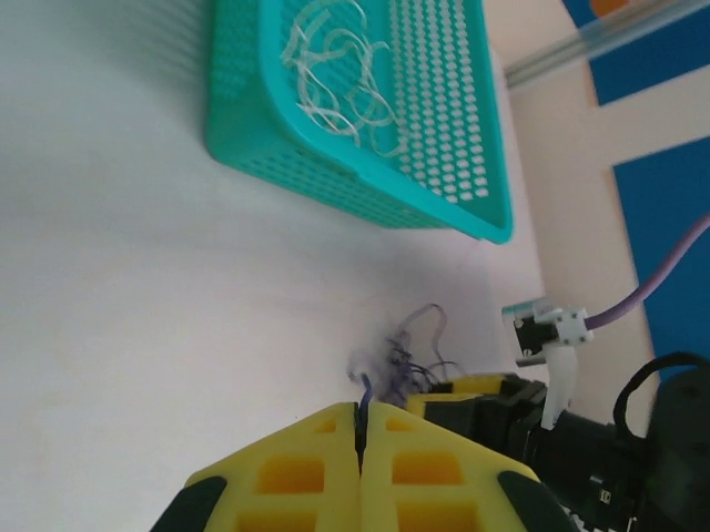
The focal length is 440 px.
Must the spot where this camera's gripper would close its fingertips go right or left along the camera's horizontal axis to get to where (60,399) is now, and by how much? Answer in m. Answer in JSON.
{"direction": "left", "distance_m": 0.131}

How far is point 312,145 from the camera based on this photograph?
19.2 cm

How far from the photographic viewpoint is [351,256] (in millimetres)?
360

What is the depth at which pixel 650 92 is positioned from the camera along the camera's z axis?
0.714 m

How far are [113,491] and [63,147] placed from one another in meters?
0.165

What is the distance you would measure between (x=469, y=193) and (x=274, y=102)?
239mm

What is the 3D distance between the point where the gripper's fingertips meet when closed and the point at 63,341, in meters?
0.167

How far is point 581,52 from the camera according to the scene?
0.779 meters

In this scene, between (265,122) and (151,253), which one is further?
(151,253)

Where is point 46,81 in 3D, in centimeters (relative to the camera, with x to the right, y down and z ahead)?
(-15.2, -9.0, 21.1)

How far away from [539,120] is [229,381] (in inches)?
31.30

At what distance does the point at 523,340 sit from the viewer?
27.5cm

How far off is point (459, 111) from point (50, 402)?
37.3cm

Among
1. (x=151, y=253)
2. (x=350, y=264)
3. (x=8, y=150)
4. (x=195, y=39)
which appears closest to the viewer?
(x=8, y=150)

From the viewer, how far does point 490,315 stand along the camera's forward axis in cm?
54.1

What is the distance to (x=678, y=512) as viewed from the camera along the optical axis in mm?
197

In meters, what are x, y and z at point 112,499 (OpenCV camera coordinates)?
(-0.111, 0.107, 0.197)

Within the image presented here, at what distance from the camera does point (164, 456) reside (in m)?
0.218

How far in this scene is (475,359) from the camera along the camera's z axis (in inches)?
19.20

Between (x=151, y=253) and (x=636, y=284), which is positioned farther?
(x=636, y=284)

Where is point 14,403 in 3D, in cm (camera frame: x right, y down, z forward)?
(-14.0, 5.7, 17.8)

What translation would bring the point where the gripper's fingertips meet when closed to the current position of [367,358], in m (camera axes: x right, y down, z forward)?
(0.008, 0.040, 0.257)

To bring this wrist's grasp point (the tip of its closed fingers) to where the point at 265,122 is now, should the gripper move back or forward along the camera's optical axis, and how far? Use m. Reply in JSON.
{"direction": "forward", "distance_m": 0.120}

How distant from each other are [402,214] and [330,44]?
0.178m

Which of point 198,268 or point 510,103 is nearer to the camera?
point 198,268

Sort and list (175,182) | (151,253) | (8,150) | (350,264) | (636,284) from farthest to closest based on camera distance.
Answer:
(636,284)
(350,264)
(175,182)
(151,253)
(8,150)

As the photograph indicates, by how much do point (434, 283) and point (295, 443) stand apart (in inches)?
15.42
